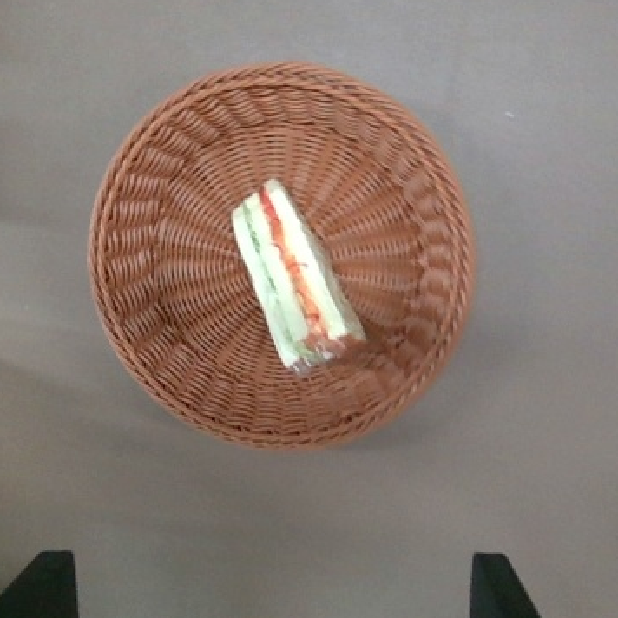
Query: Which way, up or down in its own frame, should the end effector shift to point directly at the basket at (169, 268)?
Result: Up
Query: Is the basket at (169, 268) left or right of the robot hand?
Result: Left
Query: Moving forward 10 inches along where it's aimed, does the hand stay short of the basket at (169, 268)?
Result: Yes
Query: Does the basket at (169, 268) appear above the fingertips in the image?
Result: Yes
